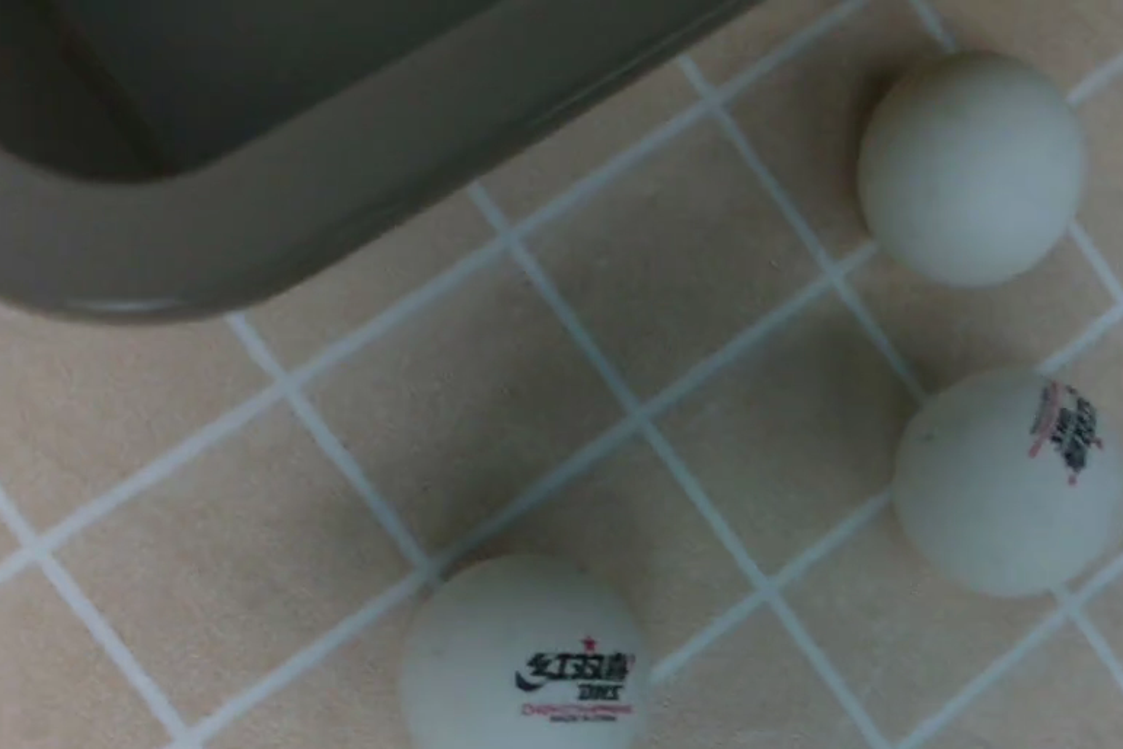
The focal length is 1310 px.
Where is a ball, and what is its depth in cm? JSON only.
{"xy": [973, 147], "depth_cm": 21.5}
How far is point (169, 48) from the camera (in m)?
0.217
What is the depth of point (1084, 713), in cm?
25.0
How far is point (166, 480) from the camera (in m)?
0.214
